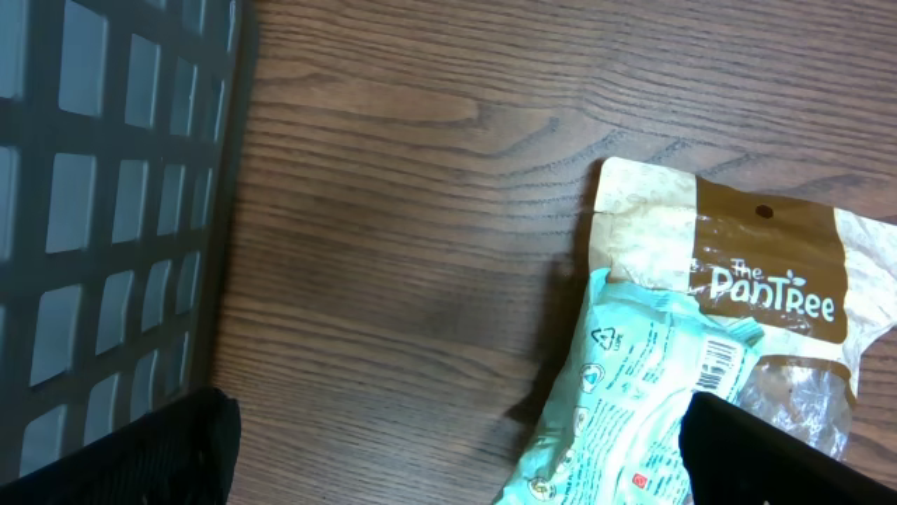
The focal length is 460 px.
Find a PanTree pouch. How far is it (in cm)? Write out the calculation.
Location: (779, 260)
Endpoints: (590, 253), (869, 343)
Apparent span = √((869 − 590)² + (343 − 253)²) = 293 px
True span ≈ 12.9 cm
Depth = focal length × true span / apparent span = 460 × 12.9 / 293 = 20.3 cm
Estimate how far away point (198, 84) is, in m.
0.17
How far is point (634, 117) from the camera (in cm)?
22.1
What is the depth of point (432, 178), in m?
0.23
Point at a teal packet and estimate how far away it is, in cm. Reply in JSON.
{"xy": [652, 352], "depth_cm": 18.0}
